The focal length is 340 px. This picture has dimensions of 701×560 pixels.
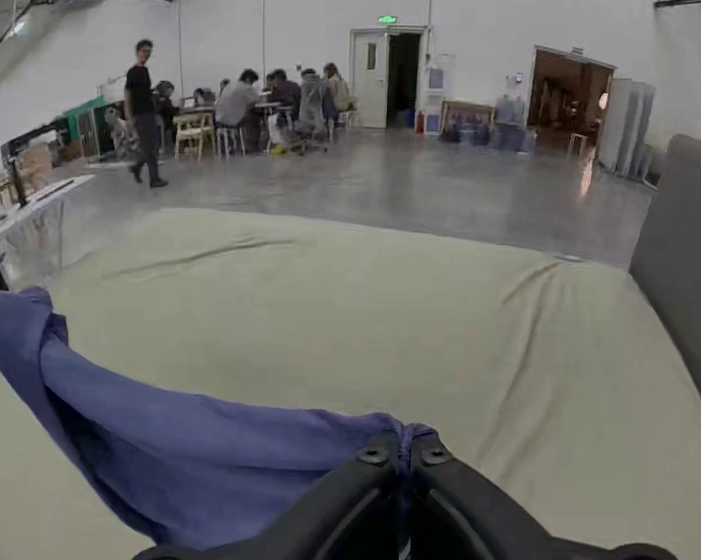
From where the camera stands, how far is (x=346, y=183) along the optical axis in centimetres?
327.8

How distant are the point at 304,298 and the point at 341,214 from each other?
1838mm

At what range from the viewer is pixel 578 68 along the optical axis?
15.673ft

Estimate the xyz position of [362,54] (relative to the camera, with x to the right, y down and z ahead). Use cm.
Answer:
(8.3, -446.3, 570.3)

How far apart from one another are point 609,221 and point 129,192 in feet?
17.896

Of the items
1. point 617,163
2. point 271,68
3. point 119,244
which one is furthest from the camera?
point 271,68

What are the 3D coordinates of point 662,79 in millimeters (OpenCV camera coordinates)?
(5848, -4097, 3753)

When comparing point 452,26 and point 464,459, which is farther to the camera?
point 452,26

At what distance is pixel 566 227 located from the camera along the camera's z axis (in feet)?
8.115

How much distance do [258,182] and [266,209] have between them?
0.883 metres

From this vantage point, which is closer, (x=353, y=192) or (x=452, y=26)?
(x=353, y=192)

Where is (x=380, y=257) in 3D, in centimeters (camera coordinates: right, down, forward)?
(8.5, -6.3, 95.2)

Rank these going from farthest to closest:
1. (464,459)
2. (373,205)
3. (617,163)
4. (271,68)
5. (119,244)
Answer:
(271,68) > (617,163) > (373,205) > (119,244) > (464,459)

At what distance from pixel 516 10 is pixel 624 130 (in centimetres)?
294.2

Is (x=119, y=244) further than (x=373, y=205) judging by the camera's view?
No

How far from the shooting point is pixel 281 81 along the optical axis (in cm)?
401.6

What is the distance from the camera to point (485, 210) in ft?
8.914

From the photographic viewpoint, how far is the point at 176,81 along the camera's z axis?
6842 millimetres

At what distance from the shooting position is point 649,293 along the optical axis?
2.351 feet

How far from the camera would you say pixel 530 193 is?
324.4 centimetres

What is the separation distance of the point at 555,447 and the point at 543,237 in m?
2.261

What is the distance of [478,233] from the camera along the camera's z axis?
7.572 ft

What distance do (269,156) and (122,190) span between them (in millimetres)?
2068
